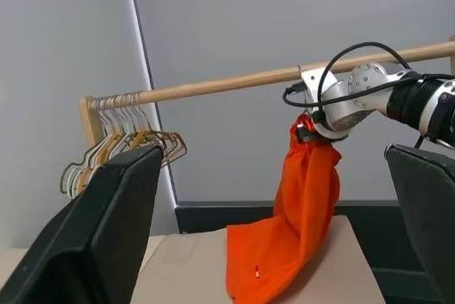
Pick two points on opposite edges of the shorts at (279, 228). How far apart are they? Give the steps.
Physical size ≈ 28.5 cm
Edges: (233, 302), (332, 145)
Size in pixels = √((332 - 233)² + (302 - 145)²) = 186 px
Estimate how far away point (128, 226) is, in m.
0.07
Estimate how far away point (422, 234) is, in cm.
8.5
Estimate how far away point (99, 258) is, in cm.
6.4
